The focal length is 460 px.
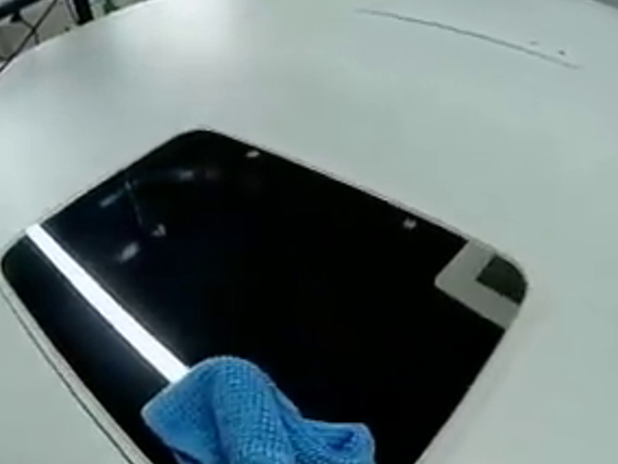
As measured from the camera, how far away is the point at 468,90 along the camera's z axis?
338 millimetres

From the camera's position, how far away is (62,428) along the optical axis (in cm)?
14.0

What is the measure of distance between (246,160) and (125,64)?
29.3 cm

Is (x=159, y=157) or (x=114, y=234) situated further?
(x=159, y=157)

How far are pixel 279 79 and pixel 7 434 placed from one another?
1.048 ft

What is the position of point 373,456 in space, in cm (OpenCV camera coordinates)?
(1.9, 6.1, 11.5)

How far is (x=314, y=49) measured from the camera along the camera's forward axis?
0.423 meters

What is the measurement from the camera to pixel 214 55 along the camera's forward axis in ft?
1.418

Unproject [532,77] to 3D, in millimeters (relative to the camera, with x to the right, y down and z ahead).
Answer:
(206, -145, 367)

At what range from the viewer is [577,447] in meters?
0.126

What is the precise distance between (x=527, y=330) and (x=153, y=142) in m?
0.253

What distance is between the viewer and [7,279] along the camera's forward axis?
0.648 feet

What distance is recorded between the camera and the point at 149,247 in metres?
0.208

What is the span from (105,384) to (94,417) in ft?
0.045

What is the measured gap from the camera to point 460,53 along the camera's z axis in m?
0.410

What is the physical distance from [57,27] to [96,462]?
134.75 inches

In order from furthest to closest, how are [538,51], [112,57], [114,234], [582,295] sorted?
[112,57]
[538,51]
[114,234]
[582,295]

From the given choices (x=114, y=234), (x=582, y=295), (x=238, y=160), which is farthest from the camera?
(x=238, y=160)

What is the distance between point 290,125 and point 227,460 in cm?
23.0

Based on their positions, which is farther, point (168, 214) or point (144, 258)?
point (168, 214)

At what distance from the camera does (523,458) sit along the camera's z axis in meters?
0.126

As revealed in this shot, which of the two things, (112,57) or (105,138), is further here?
(112,57)

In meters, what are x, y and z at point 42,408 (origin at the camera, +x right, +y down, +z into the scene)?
(-0.103, 0.067, 0.146)
